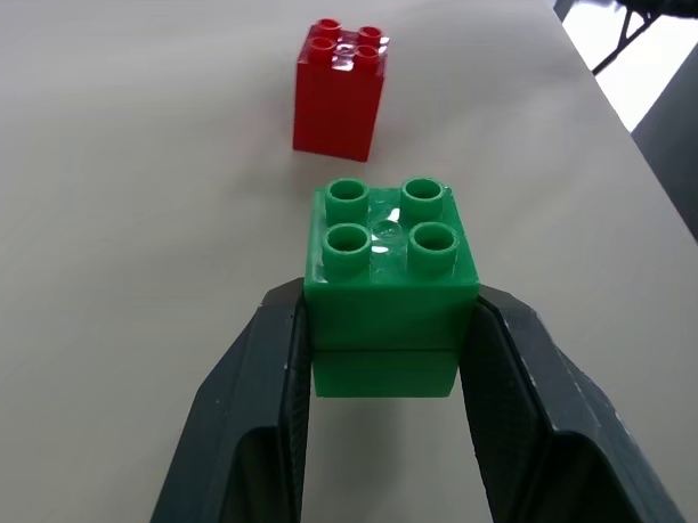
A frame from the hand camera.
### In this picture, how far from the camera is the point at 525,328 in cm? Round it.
~7 centimeters

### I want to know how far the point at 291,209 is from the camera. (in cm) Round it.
~16 centimeters

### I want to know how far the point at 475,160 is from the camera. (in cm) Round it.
~19 centimeters

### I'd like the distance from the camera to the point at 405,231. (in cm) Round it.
~9 centimeters

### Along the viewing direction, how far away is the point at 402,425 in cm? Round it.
~9 centimeters

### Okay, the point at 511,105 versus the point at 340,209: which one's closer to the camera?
the point at 340,209

